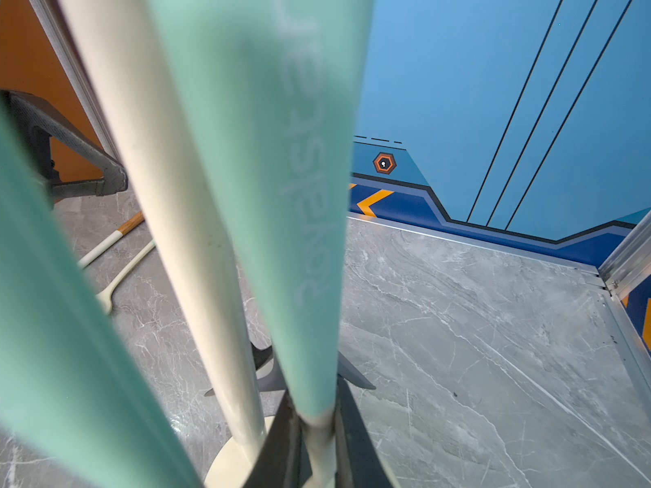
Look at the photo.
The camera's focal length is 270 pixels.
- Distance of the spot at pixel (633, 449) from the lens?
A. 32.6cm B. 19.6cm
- A
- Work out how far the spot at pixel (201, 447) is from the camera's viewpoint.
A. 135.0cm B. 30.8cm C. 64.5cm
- B
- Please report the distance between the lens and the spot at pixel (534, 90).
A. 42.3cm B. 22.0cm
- A
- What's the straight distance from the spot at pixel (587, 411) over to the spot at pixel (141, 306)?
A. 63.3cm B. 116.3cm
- A
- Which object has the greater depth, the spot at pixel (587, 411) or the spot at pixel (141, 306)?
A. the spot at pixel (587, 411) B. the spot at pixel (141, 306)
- B
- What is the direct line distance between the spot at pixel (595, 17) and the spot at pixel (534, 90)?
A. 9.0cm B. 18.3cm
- A
